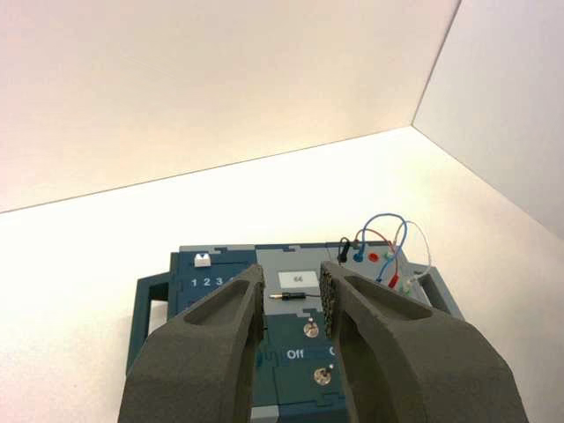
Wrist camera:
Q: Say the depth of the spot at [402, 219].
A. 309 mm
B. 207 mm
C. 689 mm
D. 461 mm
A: C
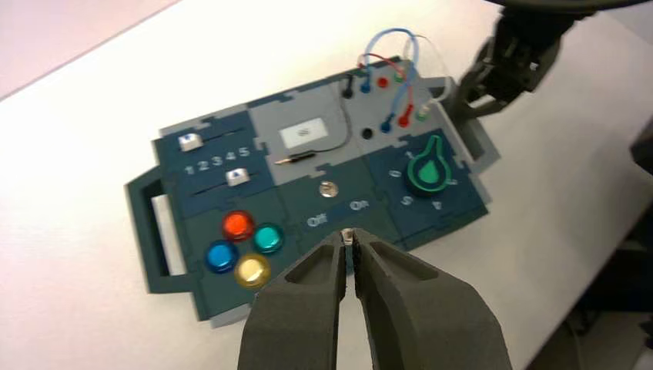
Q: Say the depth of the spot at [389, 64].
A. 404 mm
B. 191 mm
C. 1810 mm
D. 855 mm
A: A
